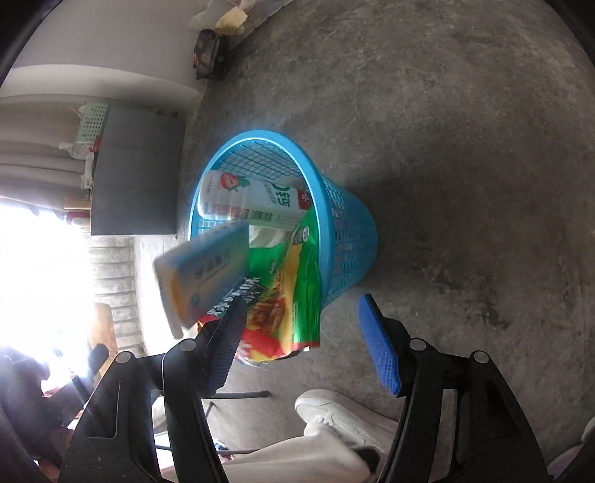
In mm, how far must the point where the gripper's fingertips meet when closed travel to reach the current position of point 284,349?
68

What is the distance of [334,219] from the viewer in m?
0.18

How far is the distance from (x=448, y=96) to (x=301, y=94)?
0.33 metres

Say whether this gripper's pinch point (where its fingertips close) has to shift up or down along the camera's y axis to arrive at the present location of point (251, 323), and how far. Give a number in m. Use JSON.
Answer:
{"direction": "down", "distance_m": 0.036}

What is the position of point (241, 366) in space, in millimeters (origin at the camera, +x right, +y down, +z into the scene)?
(-196, 380, 622)

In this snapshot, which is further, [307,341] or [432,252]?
[432,252]

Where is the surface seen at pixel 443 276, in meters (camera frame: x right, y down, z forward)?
(0.212, 0.049, 0.300)

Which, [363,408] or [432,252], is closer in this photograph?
[432,252]

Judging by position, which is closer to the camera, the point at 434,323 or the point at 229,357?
the point at 229,357

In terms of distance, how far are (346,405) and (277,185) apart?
1.364 ft

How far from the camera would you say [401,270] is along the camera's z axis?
344 millimetres

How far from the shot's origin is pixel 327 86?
414mm

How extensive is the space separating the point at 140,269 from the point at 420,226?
6.382ft

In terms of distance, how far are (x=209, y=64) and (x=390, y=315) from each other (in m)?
0.96

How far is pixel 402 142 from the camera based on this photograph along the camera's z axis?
1.083 feet

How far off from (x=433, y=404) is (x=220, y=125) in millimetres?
843

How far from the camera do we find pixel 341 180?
0.41 metres

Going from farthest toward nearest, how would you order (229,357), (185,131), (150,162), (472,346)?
1. (185,131)
2. (150,162)
3. (472,346)
4. (229,357)

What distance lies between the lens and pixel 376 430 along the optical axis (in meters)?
0.30

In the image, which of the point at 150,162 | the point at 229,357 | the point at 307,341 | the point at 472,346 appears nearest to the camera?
the point at 229,357

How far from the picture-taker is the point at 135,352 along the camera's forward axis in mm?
1759

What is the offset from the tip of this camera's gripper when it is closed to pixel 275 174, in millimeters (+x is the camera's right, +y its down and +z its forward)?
(-39, -130, 167)

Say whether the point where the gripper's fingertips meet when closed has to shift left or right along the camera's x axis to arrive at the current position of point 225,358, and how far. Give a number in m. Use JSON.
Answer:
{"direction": "left", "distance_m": 0.035}

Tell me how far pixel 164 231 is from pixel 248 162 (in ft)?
2.58

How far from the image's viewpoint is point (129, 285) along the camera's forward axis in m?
1.75

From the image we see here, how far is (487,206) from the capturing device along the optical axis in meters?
0.25

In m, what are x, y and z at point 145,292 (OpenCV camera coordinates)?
(-1.202, 0.371, 1.408)
